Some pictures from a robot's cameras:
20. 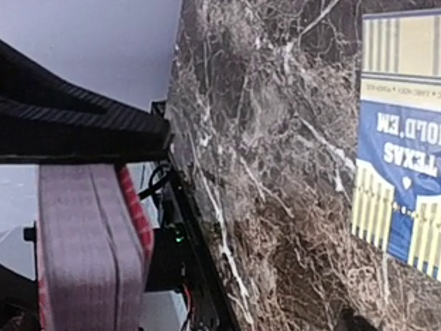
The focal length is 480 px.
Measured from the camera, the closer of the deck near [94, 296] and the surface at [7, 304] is the deck near [94, 296].
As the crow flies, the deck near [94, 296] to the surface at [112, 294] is 3 mm.
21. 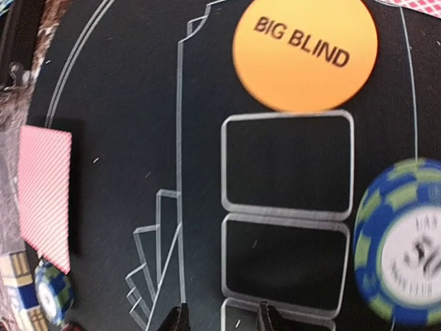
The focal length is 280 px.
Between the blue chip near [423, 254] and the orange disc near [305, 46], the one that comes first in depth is the blue chip.
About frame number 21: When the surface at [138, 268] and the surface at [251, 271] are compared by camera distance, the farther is the surface at [138, 268].
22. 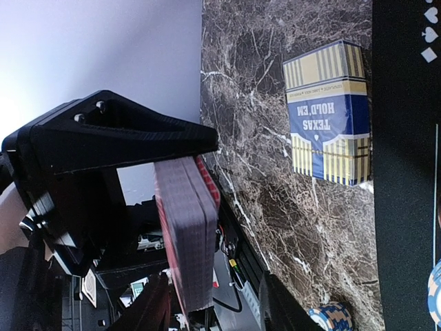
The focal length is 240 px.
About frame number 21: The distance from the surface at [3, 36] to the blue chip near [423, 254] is 294 mm.
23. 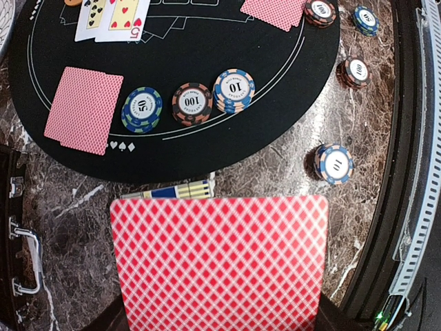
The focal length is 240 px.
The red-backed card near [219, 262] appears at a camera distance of 62 mm.
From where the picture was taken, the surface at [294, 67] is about 237 mm away.
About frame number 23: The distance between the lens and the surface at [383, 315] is 241 mm.
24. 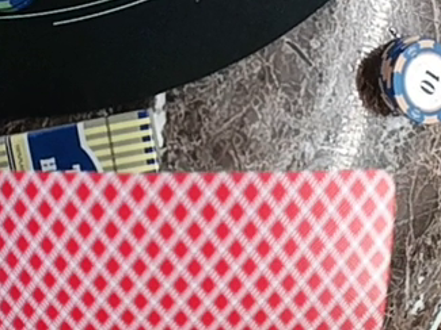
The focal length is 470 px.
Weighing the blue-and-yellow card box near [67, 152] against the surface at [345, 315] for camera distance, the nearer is the surface at [345, 315].
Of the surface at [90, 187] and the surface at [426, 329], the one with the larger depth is the surface at [426, 329].
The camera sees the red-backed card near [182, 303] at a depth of 66 mm.
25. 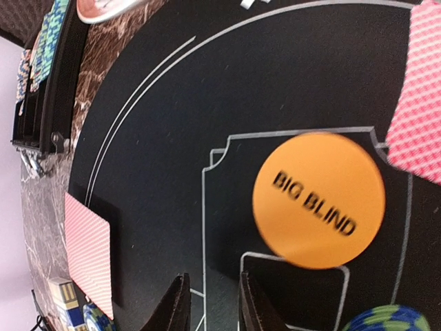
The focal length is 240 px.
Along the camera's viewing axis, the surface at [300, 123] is 84 mm out.
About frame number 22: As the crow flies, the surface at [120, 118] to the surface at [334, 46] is 135 mm.
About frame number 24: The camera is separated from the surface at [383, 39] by 222 mm.
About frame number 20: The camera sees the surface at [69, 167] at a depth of 96 mm.
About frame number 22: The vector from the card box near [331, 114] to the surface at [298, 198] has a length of 104 mm.
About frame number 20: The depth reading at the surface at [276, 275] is 307 mm.
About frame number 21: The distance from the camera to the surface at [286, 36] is 83 mm.
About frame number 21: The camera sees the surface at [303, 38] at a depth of 80 mm.
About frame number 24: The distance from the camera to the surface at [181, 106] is 219 mm.
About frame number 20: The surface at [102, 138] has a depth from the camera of 98 mm.
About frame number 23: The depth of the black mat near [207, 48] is 238 mm.
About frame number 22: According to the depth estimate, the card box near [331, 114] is 135 mm from the camera.
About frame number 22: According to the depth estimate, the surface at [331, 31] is 138 mm from the camera.
